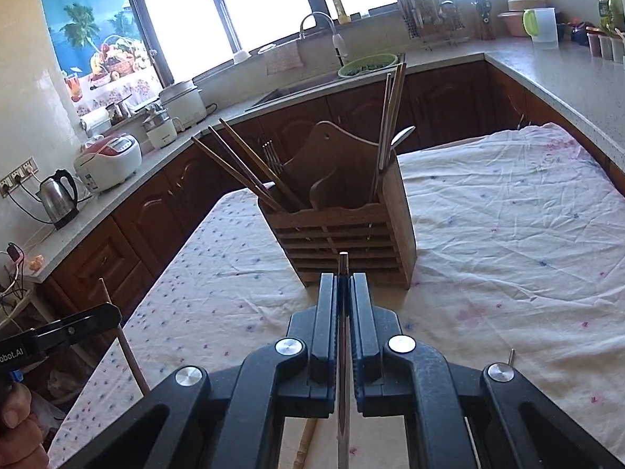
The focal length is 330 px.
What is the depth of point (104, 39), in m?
1.619
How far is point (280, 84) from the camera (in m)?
1.937
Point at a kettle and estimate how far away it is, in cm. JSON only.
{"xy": [61, 206], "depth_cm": 104.0}
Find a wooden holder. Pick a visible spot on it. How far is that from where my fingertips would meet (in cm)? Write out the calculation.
Where the fingertips would meet: at (341, 288), depth ≈ 12.9 cm
Wooden holder: at (377, 233), depth ≈ 32.2 cm
Ahead = object depth - fingertip depth = 32.2 - 12.9 = 19.3 cm
Right of the fingertips ≈ 3.8 cm
Down from the fingertips ≈ -0.2 cm
Total distance = sqrt(ahead^2 + right^2 + down^2) = sqrt(19.3^2 + 3.8^2 + (-0.2)^2) = 19.7 cm
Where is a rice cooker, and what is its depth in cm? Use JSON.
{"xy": [105, 162], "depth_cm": 111.8}
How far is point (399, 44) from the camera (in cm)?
165.8
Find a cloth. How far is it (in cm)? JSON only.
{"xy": [535, 259], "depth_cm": 31.5}
